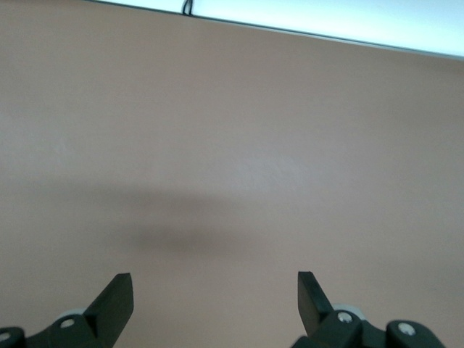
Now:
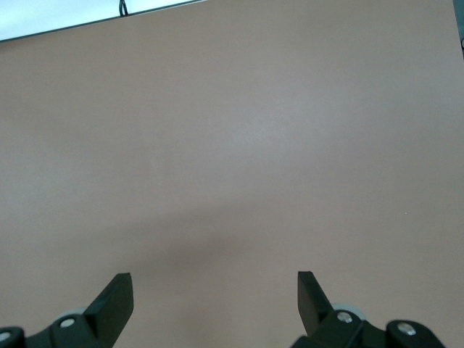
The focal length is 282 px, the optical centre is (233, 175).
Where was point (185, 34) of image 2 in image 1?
[253, 64]
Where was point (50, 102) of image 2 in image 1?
[49, 84]
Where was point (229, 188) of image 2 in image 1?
[237, 282]
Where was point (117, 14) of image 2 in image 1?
[178, 11]
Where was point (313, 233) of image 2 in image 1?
out of view
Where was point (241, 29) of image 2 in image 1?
[327, 85]
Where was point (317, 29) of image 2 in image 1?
[421, 120]
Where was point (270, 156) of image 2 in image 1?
[307, 259]
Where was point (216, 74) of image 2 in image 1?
[274, 128]
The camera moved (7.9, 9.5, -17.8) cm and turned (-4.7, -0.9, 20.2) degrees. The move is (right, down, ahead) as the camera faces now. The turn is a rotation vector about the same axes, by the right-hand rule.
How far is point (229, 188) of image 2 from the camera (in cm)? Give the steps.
In image 1: (237, 282)
Lens distortion: small
With the camera's turn undone = (237, 282) rotated by (4.7, 0.9, -20.2) degrees = (273, 248)
Disparity in y = 248 - 188 = 60 px
Pixels from centre = 248 - 175 = 73 px
Depth = (focal length * move down - pixels from centre * move ahead) / disparity = (282 * 9.5 - 73 * (-17.8)) / 60 = (2679 - (-1299.4)) / 60 = 3978.4 / 60 = 66.3 cm
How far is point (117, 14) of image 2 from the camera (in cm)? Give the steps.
In image 1: (178, 11)
Lens distortion: small
With the camera's turn undone = (178, 11) rotated by (4.7, 0.9, -20.2) degrees = (120, 10)
Disparity in y = 10 - 14 = -4 px, too small to triangulate
Depth by eye ~ 64.1 cm
